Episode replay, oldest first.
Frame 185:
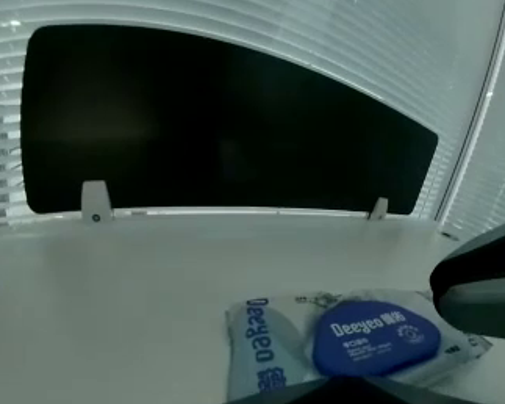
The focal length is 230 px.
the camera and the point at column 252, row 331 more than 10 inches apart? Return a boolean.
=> false
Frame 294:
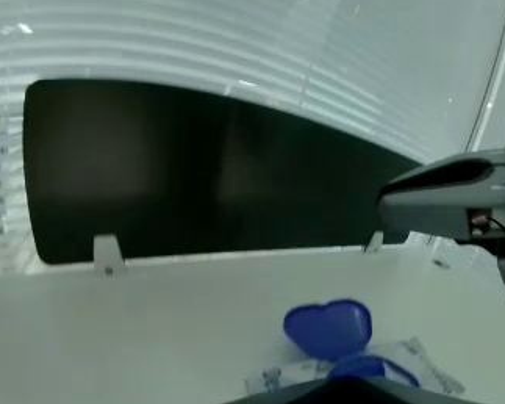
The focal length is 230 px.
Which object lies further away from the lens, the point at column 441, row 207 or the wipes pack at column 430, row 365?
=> The wipes pack at column 430, row 365, by depth.
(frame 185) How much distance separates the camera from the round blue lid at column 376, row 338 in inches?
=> I'd say 5.1 inches.
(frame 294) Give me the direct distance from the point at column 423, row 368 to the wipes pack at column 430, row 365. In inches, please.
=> Approximately 0.6 inches.
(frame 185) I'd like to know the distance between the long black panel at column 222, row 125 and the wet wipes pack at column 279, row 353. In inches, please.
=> Approximately 12.0 inches.
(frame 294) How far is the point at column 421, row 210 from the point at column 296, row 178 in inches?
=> Approximately 10.9 inches.
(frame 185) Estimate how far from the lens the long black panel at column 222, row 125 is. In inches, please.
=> It's 13.9 inches away.
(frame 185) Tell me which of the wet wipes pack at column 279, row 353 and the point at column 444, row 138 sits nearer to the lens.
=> The wet wipes pack at column 279, row 353 is the nearer one.
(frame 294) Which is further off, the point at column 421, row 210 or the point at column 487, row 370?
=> the point at column 487, row 370
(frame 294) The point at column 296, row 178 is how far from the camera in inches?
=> Approximately 15.7 inches.
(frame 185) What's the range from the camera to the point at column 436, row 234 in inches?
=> About 18.6 inches from the camera.
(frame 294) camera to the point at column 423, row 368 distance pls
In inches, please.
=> Somewhere near 6.5 inches.
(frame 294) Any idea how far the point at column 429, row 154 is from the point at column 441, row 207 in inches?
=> 21.2 inches or so.
